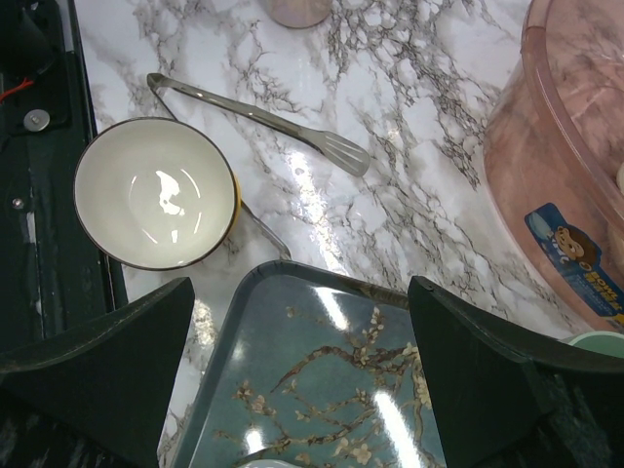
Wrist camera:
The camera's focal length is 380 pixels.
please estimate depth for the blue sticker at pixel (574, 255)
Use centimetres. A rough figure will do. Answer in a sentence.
The camera sees the blue sticker at pixel (574, 255) at a depth of 30 centimetres.
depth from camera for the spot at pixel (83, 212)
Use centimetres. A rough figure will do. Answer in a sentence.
The estimated depth of the spot at pixel (83, 212) from the camera is 26 centimetres.
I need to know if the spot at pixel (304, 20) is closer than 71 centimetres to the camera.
yes
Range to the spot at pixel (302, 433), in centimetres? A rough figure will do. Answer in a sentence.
From the viewpoint of this photo, the spot at pixel (302, 433) is 33 centimetres away.
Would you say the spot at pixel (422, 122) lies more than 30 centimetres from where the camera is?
yes
